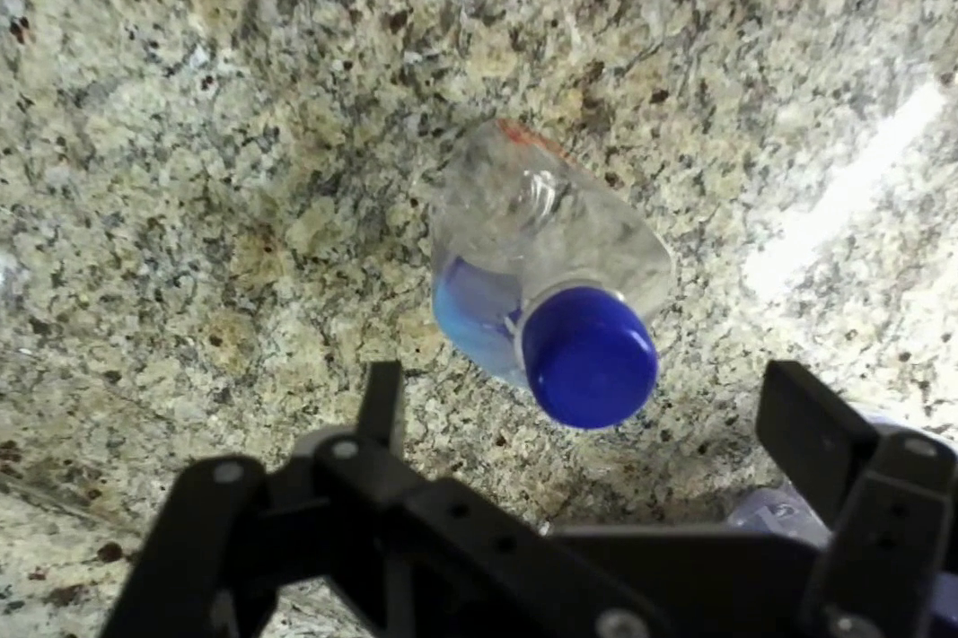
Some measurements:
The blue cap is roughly 1.1in across.
